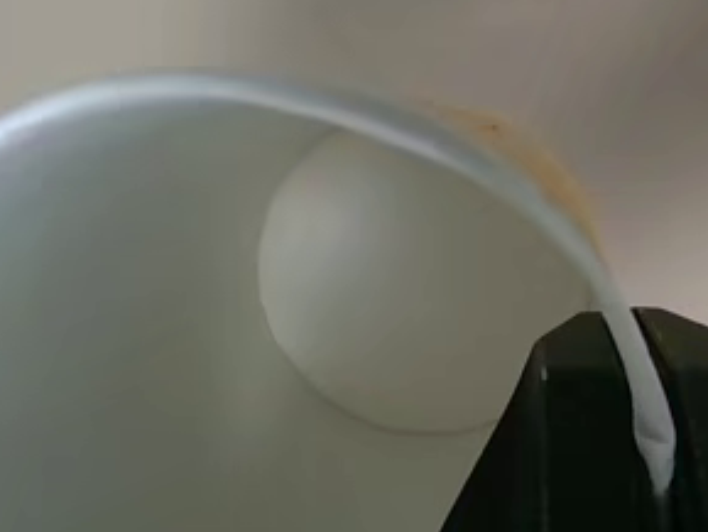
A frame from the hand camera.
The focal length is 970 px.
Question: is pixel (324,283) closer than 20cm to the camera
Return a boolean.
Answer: True

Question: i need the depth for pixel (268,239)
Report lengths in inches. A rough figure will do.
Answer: 6in

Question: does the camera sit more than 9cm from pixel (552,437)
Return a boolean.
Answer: False

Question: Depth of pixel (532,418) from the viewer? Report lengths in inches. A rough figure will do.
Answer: 3in

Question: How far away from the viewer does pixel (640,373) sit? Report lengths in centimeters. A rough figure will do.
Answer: 7cm

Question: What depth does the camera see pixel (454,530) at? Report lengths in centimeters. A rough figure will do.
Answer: 7cm

